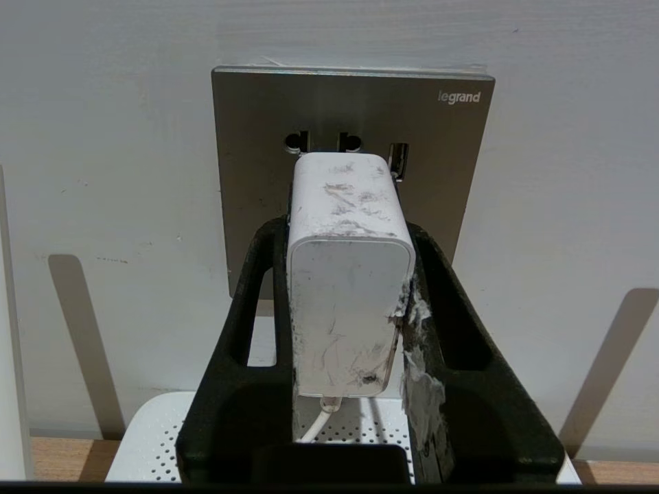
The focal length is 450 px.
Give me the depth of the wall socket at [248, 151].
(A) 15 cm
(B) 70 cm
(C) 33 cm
(A)
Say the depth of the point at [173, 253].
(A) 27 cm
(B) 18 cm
(B)
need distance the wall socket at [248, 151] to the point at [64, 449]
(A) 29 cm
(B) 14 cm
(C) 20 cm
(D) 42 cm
(C)
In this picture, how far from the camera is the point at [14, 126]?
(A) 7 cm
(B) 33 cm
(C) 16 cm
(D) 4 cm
(C)
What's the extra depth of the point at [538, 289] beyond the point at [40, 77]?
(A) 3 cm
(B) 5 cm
(B)
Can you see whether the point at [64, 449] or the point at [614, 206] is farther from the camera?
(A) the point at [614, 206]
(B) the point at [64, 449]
(B)
